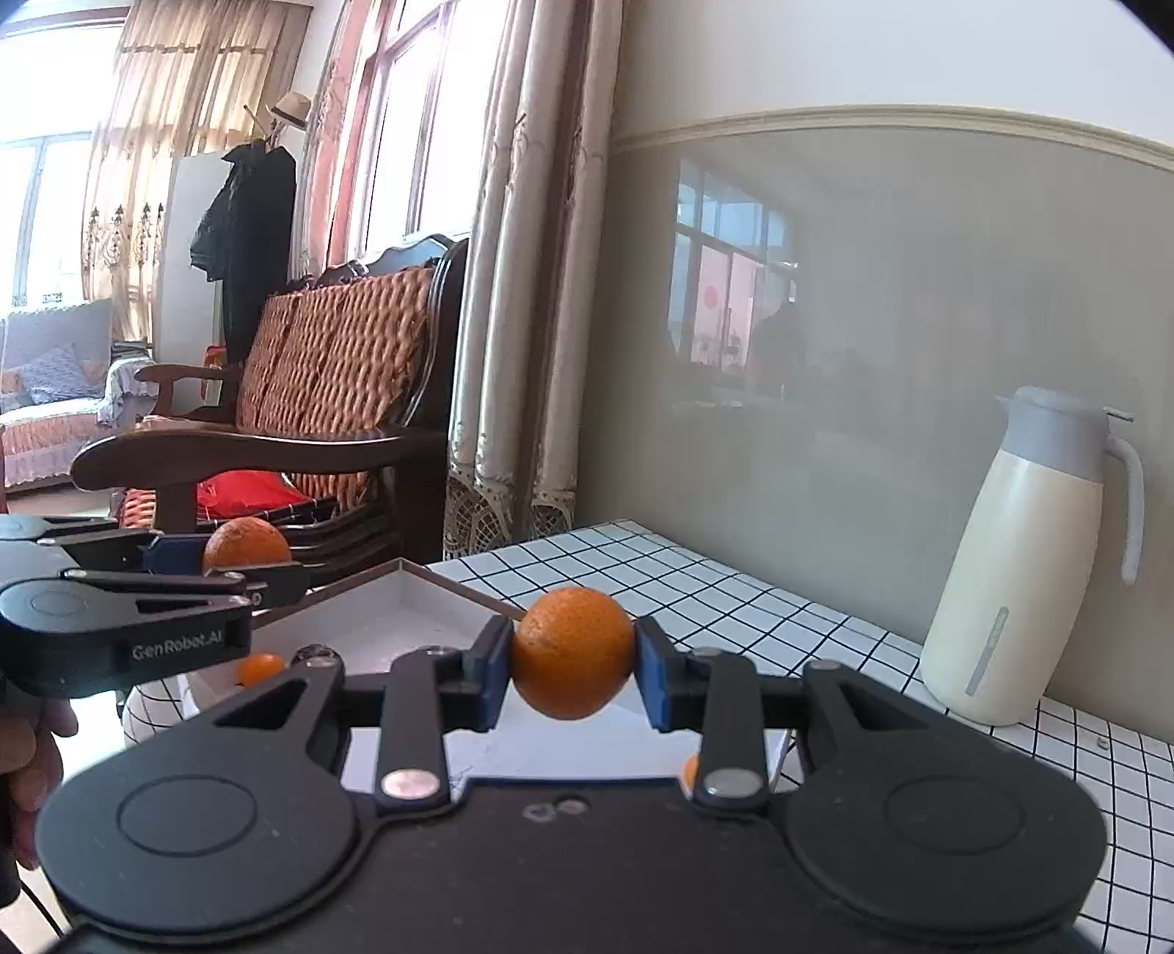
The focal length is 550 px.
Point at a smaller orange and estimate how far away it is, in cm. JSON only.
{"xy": [573, 654], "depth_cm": 11.8}
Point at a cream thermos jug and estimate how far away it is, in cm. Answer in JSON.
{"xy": [1021, 558], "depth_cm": 31.0}
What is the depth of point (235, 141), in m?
2.429
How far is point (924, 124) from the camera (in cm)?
39.0
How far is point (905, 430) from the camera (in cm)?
48.0
